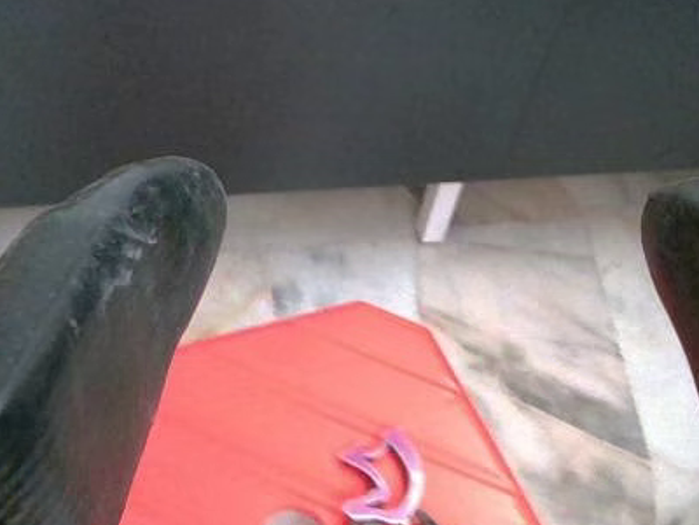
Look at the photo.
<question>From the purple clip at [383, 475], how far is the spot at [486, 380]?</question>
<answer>603 millimeters.</answer>
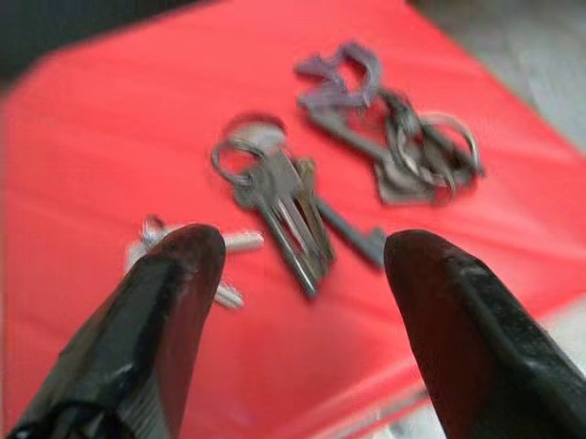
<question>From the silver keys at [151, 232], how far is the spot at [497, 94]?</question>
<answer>176 millimeters.</answer>
